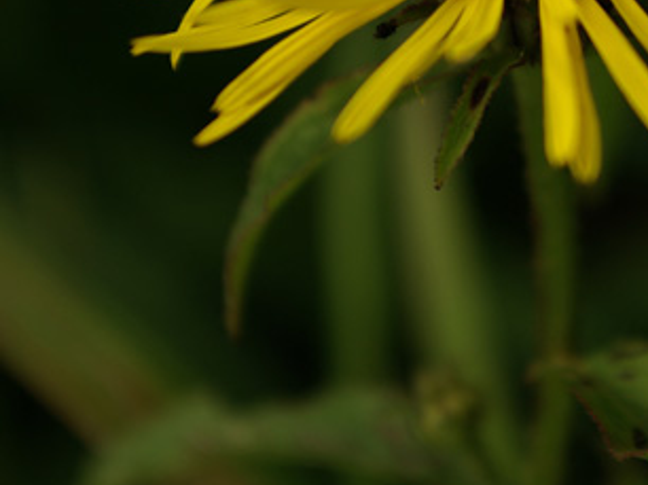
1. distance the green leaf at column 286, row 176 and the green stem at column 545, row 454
1.7cm
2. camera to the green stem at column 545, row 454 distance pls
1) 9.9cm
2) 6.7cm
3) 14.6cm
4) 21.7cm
1
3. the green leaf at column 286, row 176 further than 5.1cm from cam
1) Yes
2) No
1
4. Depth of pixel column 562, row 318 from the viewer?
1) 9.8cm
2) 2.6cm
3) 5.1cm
1
